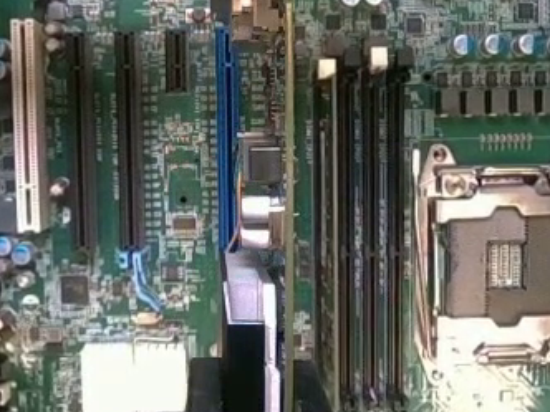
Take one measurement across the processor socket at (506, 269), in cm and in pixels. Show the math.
Physical size ≈ 8.2 cm
Endpoints: (506, 167), (506, 363)
Size in the image = 363 - 167 = 196 px
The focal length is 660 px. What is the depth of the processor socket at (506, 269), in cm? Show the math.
Distance = focal length · physical size / size in the image = 660 · 8.2 / 196 = 27.6 cm
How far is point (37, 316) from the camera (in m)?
0.278
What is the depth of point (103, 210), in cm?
27.4
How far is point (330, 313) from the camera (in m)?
0.275
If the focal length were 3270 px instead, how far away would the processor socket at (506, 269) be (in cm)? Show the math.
Distance = focal length · physical size / size in the image = 3270 · 8.2 / 196 = 136.8 cm
